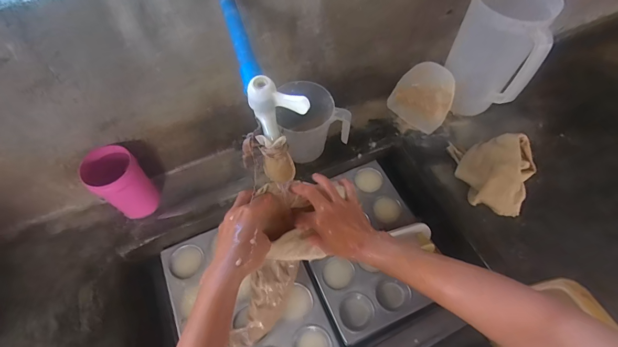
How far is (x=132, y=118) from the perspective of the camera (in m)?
0.573

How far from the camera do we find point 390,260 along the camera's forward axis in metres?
0.400

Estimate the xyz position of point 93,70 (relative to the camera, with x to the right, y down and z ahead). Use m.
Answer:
(-0.313, -0.150, 0.471)

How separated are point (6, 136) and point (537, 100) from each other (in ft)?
3.518

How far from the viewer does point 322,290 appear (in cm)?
62.5

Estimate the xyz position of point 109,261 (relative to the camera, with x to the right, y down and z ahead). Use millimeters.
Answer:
(-375, 166, 610)

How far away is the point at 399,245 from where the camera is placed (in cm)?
40.6

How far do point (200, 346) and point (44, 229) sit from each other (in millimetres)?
550

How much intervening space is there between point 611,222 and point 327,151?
22.83 inches

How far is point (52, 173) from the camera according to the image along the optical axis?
587 millimetres

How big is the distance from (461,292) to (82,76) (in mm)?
578

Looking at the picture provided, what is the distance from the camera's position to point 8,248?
0.631 metres

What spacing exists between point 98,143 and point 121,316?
306 millimetres

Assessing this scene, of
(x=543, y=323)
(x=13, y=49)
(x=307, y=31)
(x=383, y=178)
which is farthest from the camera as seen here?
(x=383, y=178)

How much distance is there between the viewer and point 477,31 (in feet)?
2.045

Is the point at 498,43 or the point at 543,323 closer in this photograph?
the point at 543,323

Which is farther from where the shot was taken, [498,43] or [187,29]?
[498,43]

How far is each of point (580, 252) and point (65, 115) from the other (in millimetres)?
924

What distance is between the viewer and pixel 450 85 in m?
0.698

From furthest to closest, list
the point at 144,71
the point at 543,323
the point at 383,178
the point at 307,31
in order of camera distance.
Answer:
the point at 383,178 > the point at 307,31 > the point at 144,71 > the point at 543,323

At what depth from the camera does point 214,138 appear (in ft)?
2.237

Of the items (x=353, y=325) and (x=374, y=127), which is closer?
(x=353, y=325)

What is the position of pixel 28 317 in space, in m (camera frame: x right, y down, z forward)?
(-0.487, 0.251, 0.564)
